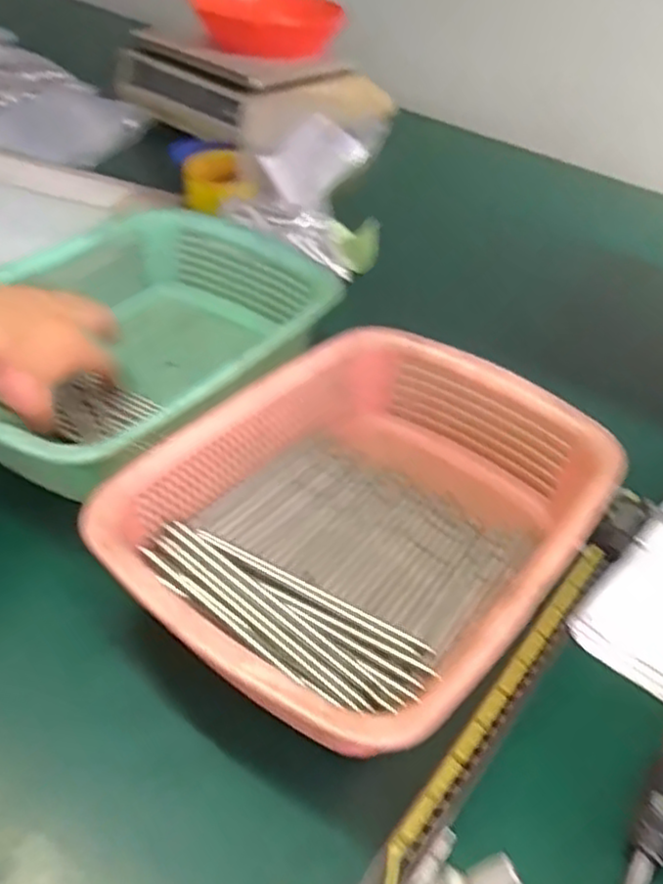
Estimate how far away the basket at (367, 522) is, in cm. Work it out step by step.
Opposite edges: (515, 373), (242, 695)
Physical size ≈ 26.7 cm
Size in the image = √((515 - 242)² + (695 - 373)²) = 422 px
Focal length ≈ 720 px
Distance from the camera = focal length × physical size / size in the image = 720 × 26.7 / 422 = 45.6 cm
